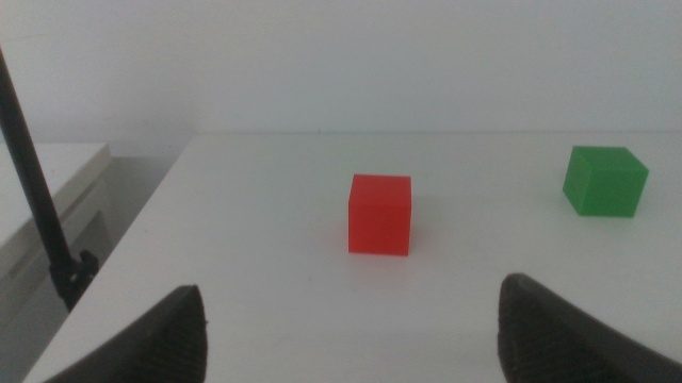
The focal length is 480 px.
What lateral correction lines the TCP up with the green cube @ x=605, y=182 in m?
0.244 metres right, roughly.
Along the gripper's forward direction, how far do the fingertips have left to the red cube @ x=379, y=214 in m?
0.268 metres from the fingertips.
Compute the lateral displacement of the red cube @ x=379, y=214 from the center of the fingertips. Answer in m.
Maybe 0.029 metres right.
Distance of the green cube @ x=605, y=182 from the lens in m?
The depth is 0.453 metres.
